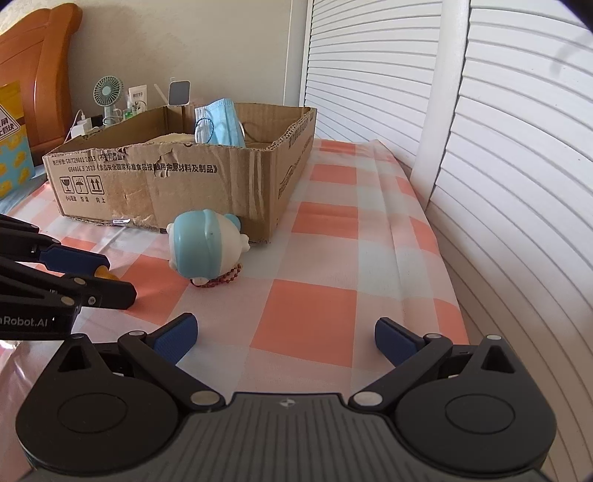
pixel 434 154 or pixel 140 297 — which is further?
pixel 434 154

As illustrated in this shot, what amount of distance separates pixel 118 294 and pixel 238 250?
83 mm

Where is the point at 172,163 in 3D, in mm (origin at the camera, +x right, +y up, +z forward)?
(-81, 65, 177)

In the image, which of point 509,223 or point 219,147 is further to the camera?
point 509,223

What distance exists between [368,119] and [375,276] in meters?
0.464

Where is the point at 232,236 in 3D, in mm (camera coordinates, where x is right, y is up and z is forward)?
(-34, 11, 170)

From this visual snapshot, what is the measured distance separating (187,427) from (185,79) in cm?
108.1

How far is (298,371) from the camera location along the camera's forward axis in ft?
0.429

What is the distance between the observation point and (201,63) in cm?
78.8

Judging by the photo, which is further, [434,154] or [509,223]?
[434,154]

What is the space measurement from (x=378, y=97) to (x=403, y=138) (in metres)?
0.120

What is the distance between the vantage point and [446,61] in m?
0.233

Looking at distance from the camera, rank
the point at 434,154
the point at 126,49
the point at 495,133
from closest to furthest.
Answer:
the point at 495,133, the point at 434,154, the point at 126,49

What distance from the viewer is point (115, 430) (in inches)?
1.54

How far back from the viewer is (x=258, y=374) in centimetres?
12.9

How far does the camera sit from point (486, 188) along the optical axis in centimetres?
23.4

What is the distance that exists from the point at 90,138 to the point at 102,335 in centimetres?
25.7

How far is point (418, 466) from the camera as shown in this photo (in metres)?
0.034

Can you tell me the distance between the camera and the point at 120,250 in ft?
0.668

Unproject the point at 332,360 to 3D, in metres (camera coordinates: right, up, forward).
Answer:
(0.024, -0.055, 0.136)

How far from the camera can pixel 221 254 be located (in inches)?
6.43

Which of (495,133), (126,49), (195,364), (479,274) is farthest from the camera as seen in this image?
(126,49)

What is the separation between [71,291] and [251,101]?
1.023 meters
